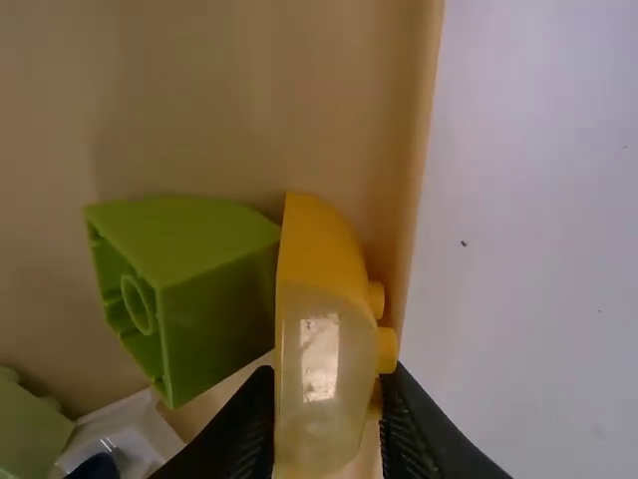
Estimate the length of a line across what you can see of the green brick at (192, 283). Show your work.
Real span ≈ 4.0 cm
Edges: (177, 197), (212, 386)
Apparent span = sqrt((212 - 177)^2 + (386 - 197)^2) = 192 px
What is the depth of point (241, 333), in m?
0.08
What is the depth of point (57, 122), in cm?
8.1
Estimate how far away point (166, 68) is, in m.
0.07
